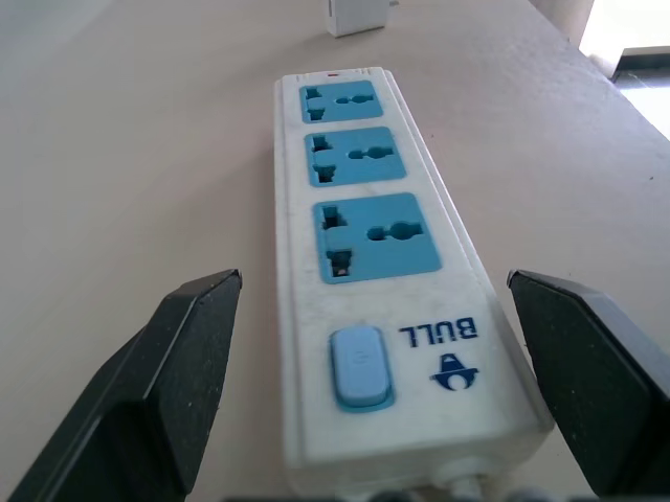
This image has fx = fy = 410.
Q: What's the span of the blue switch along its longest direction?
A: 1.8 centimeters
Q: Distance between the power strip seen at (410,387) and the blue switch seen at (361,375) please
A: 1.1 centimeters
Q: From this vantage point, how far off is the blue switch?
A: 8.4 centimeters
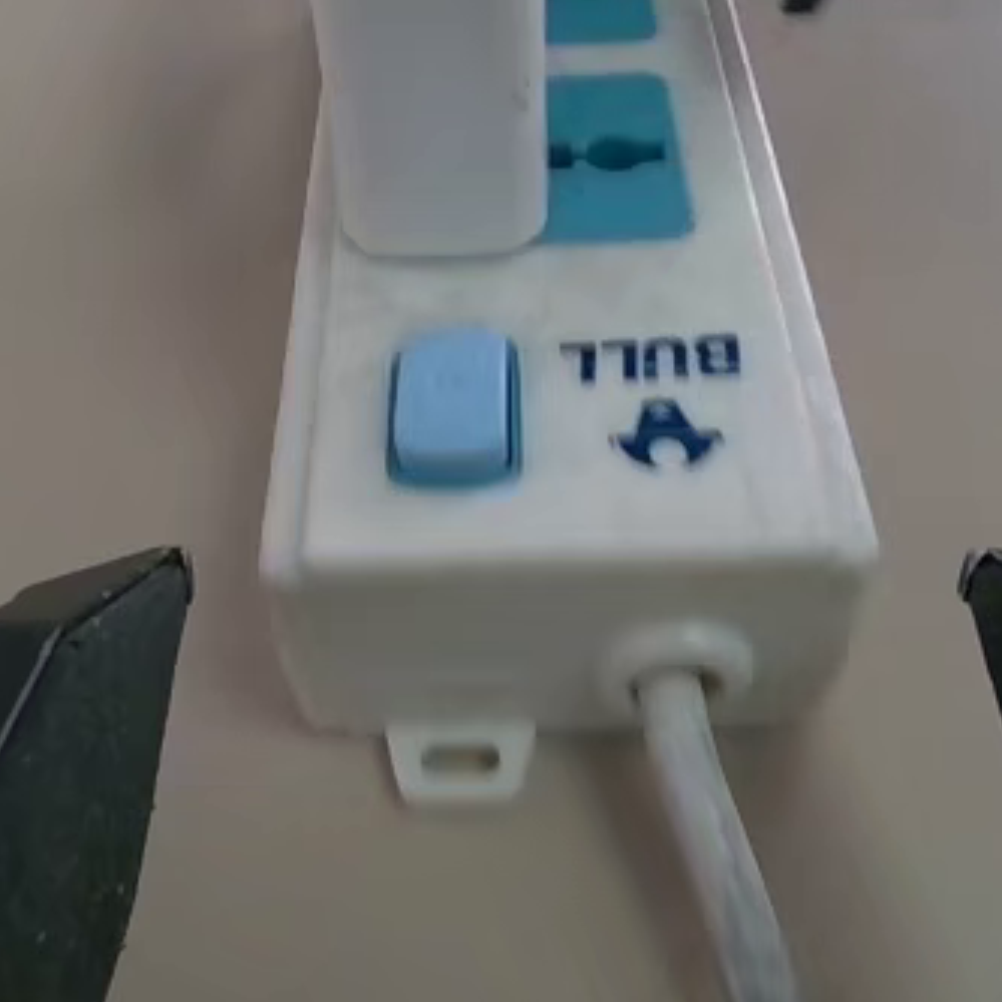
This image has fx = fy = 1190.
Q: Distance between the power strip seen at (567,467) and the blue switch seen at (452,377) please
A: 1.4 centimeters
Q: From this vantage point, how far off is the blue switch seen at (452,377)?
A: 11.3 centimeters
